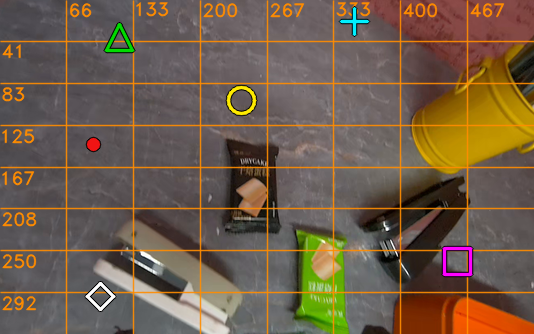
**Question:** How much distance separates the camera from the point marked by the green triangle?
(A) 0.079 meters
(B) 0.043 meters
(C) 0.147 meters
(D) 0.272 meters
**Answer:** (D) 0.272 meters

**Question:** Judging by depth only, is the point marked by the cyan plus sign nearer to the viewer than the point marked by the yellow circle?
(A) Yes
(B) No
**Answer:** (B) No

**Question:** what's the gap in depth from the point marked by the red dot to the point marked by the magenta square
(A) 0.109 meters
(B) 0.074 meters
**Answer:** (A) 0.109 meters

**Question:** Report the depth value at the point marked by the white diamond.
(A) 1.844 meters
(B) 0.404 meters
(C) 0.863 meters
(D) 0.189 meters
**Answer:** (D) 0.189 meters

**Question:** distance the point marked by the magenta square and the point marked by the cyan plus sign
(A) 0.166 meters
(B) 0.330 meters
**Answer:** (B) 0.330 meters

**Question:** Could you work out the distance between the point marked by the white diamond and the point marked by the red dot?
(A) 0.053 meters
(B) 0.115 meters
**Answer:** (B) 0.115 meters

